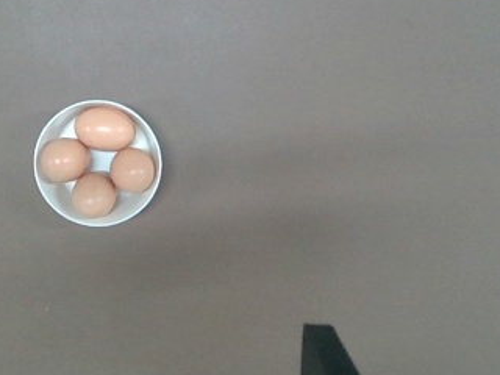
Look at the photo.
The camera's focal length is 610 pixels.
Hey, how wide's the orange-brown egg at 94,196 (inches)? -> 1.6 in.
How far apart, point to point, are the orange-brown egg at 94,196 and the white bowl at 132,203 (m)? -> 0.038 m.
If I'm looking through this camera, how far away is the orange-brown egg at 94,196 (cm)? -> 56.2 cm.
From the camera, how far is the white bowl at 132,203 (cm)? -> 57.7 cm.
